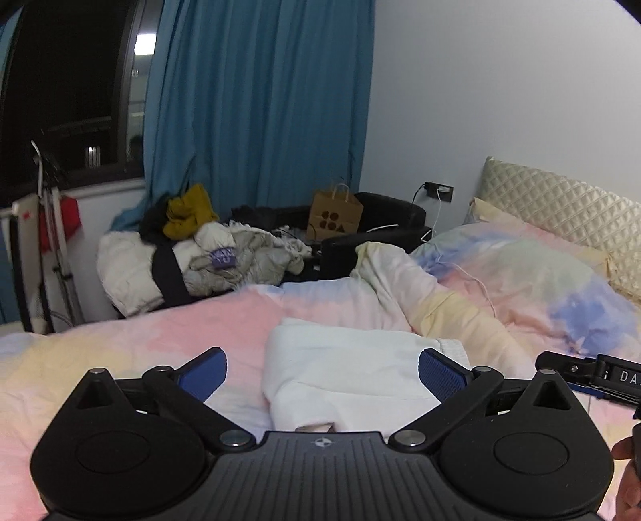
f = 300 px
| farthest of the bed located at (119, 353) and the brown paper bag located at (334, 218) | The brown paper bag |
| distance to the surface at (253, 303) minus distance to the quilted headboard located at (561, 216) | -0.269 m |
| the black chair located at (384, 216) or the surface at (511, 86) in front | The surface at (511, 86) |
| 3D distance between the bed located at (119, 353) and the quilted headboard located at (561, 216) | 1.496 m |
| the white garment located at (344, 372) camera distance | 0.456 m |
